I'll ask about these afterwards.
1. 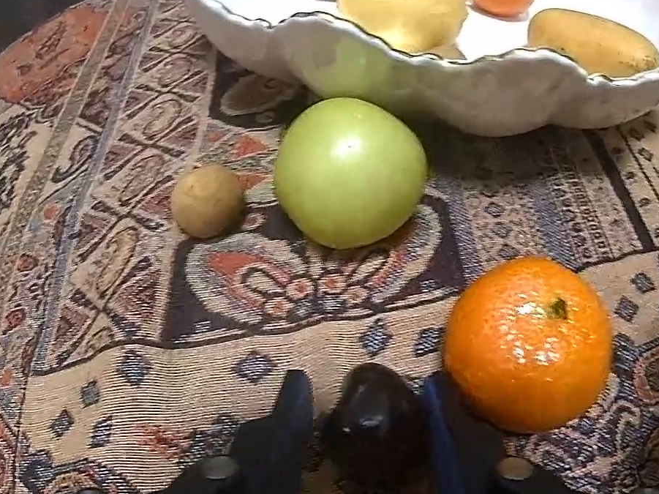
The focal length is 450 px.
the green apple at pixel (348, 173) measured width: 45 mm
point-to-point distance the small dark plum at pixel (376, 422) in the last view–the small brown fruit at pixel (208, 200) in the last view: 89 mm
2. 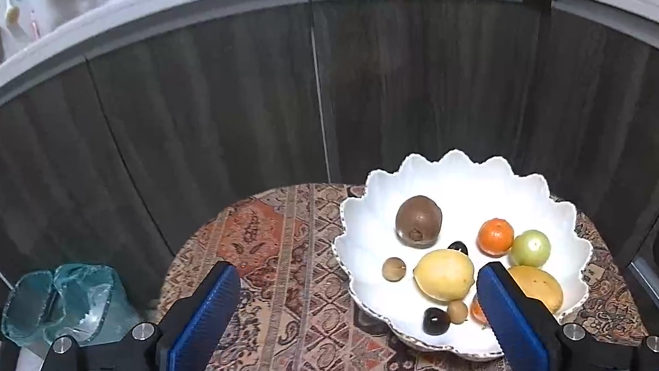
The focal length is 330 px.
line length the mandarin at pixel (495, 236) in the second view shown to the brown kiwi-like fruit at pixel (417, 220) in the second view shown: 94 mm
